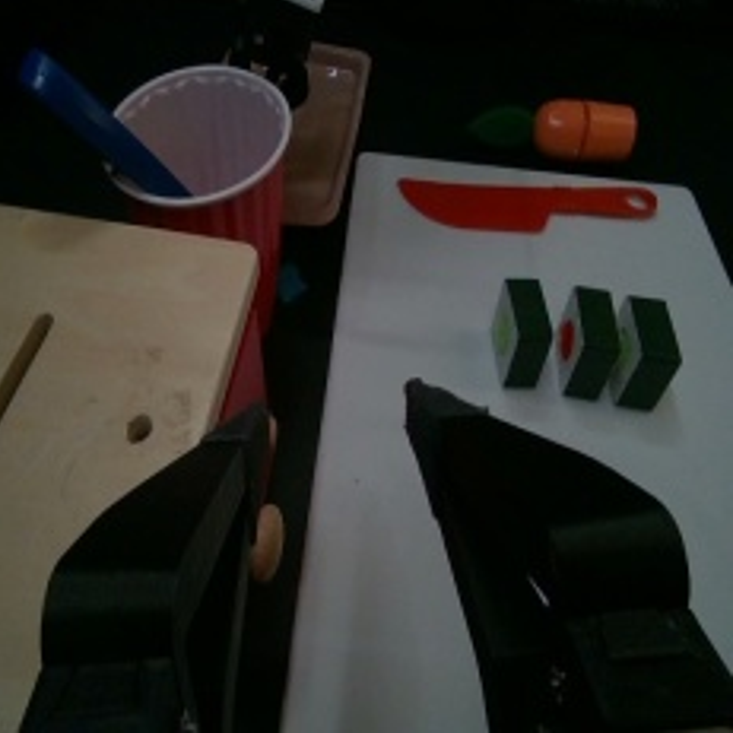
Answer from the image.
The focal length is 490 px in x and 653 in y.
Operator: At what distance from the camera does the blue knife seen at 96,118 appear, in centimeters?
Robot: 19.0 cm
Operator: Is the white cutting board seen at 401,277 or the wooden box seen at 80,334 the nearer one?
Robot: the wooden box
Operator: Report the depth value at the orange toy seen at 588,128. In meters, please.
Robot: 0.371 m
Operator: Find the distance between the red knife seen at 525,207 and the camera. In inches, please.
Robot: 14.1 in
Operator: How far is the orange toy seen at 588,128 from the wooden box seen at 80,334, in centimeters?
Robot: 36.7 cm
